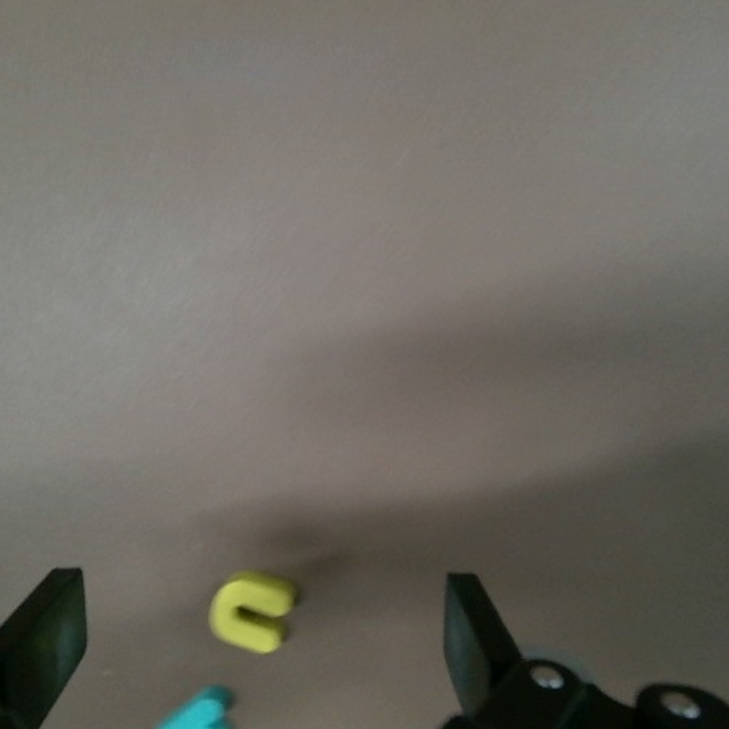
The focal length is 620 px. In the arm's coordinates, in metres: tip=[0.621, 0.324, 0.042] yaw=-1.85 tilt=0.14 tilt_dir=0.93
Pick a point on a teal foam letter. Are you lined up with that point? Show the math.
Teal foam letter: at (195, 720)
Where the gripper would land: (296, 528)
Gap right in the image ≈ -0.035 m
Gap up in the image ≈ -0.067 m
Image right, in the arm's axes = (cos(yaw), sin(yaw)) = (cos(-1.85), sin(-1.85)) = (-0.276, -0.961)
Image up, in the arm's axes = (-sin(yaw), cos(yaw)) = (0.961, -0.276)
Move = gap right · image right + gap up · image up = -0.035 · (-0.276, -0.961) + (-0.067) · (0.961, -0.276) = (-0.055, 0.052) m
Target = tip + move = (0.621, 0.324) + (-0.055, 0.052) = (0.566, 0.376) m
Distance to move = √((-0.055)² + 0.052²) = 0.076 m
Lined up (within 0.02 m)? 0.076 ≥ 0.02, so no
